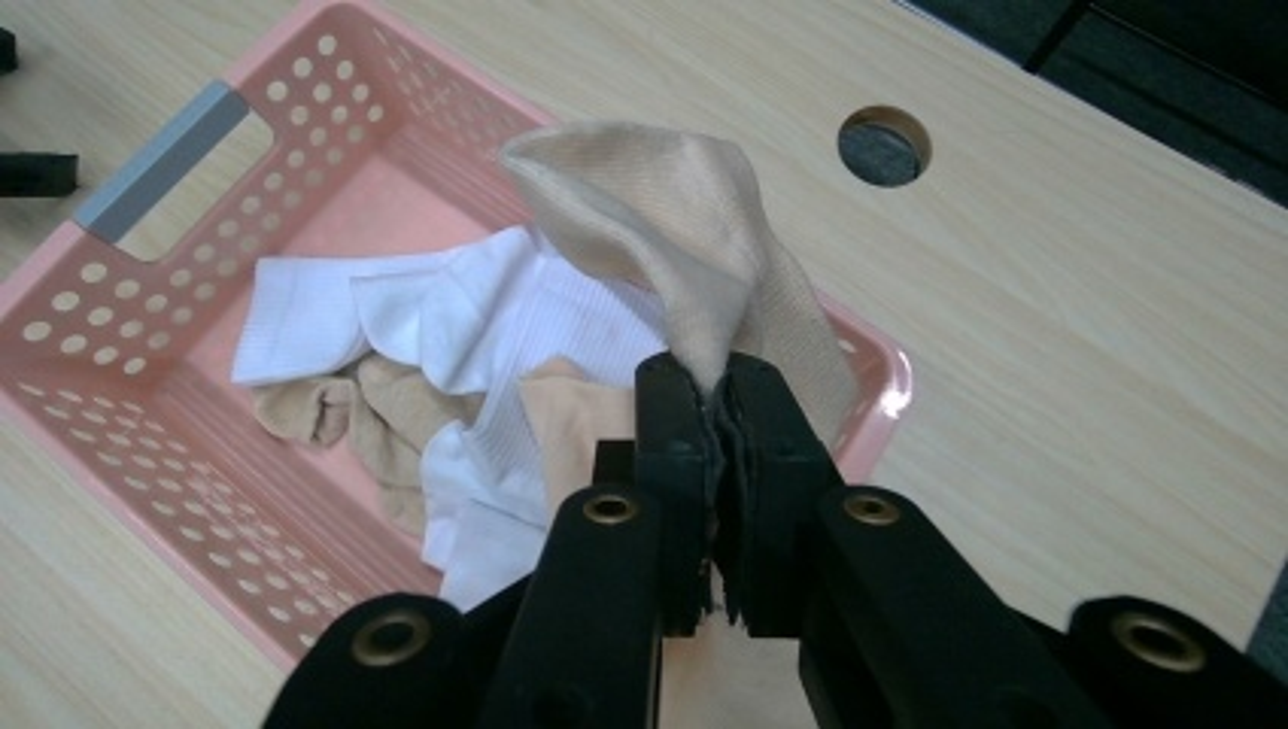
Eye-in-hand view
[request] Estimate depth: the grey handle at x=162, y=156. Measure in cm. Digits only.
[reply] 26.1
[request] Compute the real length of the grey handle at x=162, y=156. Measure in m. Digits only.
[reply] 0.077
